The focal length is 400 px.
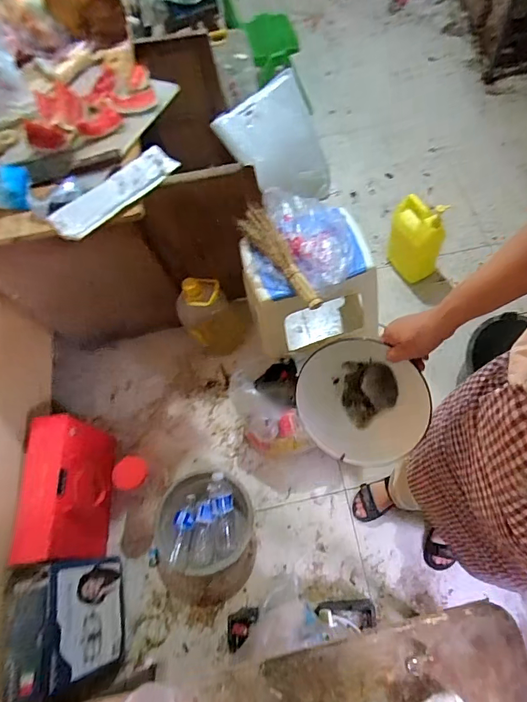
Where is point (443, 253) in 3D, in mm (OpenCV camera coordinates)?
(786, -407, 1602)

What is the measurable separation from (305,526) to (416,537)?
347 mm

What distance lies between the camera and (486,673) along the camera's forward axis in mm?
421

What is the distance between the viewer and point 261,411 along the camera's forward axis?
119.8cm

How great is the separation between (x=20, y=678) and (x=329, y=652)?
89.4cm

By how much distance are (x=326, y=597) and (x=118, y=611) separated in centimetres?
61.6

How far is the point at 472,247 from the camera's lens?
1.593 meters

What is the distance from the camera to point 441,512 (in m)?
0.683

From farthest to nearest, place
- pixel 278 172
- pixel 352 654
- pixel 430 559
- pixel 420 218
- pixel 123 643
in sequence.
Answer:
pixel 278 172
pixel 420 218
pixel 123 643
pixel 430 559
pixel 352 654

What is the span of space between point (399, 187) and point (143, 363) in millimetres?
1400

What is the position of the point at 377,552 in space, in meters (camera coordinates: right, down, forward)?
(0.364, 0.621, 1.138)

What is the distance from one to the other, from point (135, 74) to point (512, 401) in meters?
1.299

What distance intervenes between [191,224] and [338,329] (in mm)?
638

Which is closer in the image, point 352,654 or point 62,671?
point 352,654

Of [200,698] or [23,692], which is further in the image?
[23,692]

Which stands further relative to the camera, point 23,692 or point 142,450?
point 142,450

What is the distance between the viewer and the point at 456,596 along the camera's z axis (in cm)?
104.0

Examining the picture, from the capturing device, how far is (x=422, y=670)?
0.435 metres

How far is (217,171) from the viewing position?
1.094 metres

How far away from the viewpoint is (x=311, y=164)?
1809mm

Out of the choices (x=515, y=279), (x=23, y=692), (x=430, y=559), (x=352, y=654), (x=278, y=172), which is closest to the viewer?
(x=515, y=279)

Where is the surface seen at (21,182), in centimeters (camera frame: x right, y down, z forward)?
(-52.4, -37.5, 103.9)

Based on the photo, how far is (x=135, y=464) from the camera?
47.09 inches
